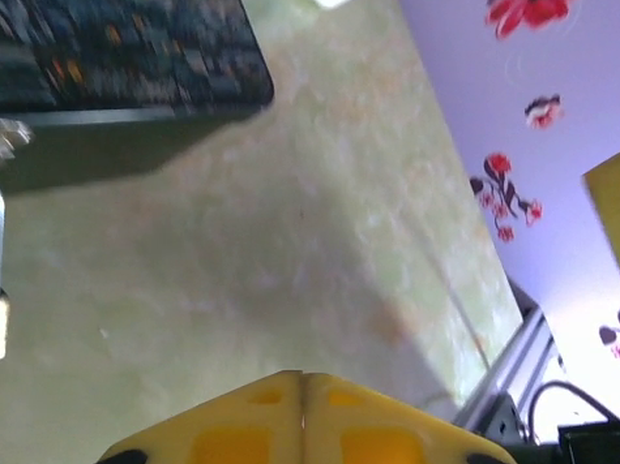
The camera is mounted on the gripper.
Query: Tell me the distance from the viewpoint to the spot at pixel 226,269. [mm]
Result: 288
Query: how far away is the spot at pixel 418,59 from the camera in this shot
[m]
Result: 0.627
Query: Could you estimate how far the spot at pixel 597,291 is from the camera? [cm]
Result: 64.9
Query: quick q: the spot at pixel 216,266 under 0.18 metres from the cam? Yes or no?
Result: no
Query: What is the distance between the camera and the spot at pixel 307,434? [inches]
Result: 2.7
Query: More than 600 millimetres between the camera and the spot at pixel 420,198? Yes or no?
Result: no
